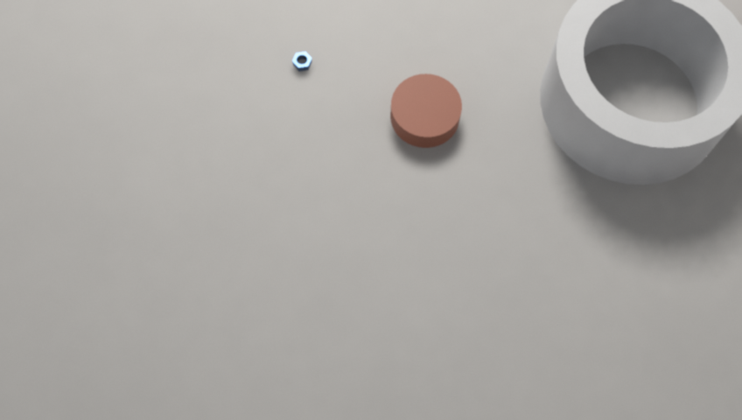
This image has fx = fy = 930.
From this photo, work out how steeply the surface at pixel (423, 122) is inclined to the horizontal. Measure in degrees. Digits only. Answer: 0
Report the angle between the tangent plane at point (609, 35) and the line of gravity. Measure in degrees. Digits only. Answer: 0
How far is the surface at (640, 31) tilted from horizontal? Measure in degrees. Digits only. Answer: 90
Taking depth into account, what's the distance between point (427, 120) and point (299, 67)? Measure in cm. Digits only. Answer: 8.2
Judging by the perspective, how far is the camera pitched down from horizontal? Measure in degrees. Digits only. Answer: 69
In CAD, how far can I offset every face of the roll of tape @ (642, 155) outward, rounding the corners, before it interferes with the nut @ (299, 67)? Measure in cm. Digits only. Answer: 13.3
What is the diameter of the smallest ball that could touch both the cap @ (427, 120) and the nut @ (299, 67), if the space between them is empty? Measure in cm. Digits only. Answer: 5.4
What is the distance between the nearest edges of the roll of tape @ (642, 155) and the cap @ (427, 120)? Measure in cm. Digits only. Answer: 4.7
